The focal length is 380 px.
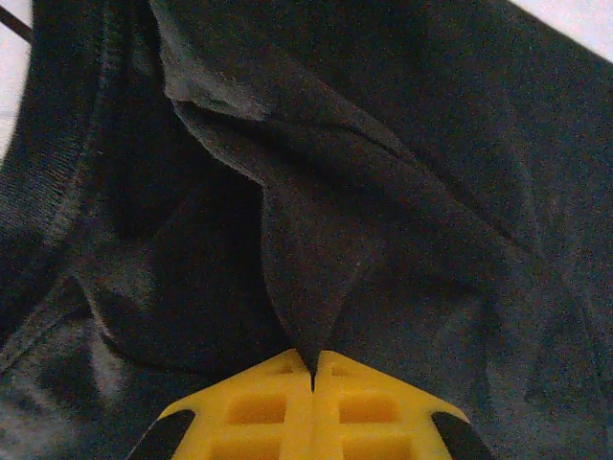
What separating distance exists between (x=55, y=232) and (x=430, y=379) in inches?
5.73

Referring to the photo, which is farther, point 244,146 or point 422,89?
point 422,89

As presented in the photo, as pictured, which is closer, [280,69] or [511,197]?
[280,69]

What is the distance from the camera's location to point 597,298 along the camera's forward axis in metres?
0.193

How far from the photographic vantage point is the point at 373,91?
0.483 feet

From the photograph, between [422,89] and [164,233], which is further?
[422,89]

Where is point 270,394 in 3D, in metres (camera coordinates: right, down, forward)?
(-0.006, 0.030, 0.071)

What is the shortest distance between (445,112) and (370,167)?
4.8cm

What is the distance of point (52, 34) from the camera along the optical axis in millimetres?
112

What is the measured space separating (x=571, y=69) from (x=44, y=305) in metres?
0.236

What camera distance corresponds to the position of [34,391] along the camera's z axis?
0.381ft

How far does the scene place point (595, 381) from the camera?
19.0 centimetres

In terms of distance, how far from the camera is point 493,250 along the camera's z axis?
16.2 centimetres

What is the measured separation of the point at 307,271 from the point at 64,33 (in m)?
0.104

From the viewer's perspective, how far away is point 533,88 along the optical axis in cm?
17.2

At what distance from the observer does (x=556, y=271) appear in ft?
0.602

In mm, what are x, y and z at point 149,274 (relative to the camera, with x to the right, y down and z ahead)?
(-51, 14, 124)

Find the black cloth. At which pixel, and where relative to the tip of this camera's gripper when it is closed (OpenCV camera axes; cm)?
(383, 192), offset (2.8, -4.9, 4.9)
